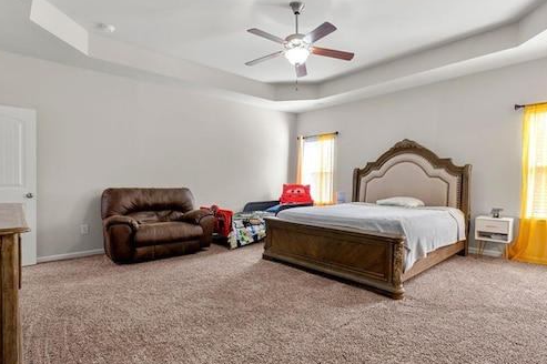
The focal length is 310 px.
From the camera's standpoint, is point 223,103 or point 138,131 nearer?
point 138,131

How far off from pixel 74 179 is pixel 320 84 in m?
4.49

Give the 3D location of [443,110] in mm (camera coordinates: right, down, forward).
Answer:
(2756, -1162, 4834)

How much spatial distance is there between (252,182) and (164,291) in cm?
376

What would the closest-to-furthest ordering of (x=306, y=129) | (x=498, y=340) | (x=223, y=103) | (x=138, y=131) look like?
(x=498, y=340)
(x=138, y=131)
(x=223, y=103)
(x=306, y=129)

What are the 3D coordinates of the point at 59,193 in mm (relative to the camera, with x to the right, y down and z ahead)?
(-2901, 150, 4377)

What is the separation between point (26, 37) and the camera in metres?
3.52

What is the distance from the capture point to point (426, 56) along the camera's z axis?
4.36 meters

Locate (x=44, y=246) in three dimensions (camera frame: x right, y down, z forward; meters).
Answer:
(-3.00, 0.85, 4.28)

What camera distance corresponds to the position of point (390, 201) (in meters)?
4.81

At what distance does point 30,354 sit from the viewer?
6.54 feet

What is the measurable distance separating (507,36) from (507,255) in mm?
2867

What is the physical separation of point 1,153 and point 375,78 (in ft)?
17.3

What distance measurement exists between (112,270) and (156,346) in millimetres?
2056

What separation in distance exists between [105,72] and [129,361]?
4.15 m

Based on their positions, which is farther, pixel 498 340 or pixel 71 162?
pixel 71 162

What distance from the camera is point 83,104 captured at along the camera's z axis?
4.54 metres

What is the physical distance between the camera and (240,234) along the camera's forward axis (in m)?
5.01

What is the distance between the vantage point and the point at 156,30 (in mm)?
3949

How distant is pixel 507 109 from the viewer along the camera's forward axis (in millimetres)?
4183

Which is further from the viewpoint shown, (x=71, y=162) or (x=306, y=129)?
(x=306, y=129)

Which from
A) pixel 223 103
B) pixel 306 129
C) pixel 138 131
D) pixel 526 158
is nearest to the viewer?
pixel 526 158

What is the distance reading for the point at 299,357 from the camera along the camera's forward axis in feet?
6.29
